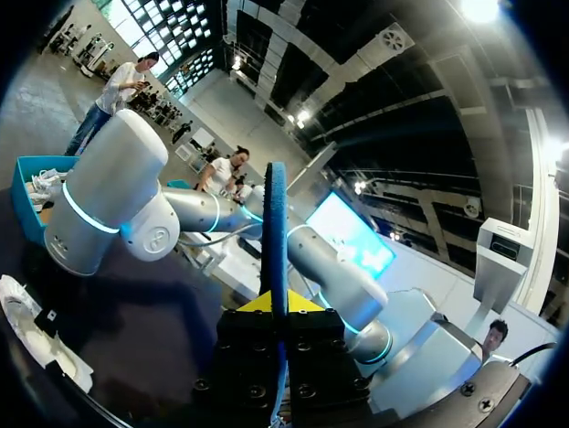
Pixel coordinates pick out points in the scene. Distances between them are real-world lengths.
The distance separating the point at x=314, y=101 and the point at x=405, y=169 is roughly 3.84 m.
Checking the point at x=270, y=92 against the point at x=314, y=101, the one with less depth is the point at x=314, y=101.
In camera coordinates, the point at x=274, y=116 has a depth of 7.98 m.
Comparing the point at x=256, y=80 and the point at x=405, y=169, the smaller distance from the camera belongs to the point at x=405, y=169.
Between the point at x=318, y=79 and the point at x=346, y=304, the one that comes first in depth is the point at x=346, y=304.
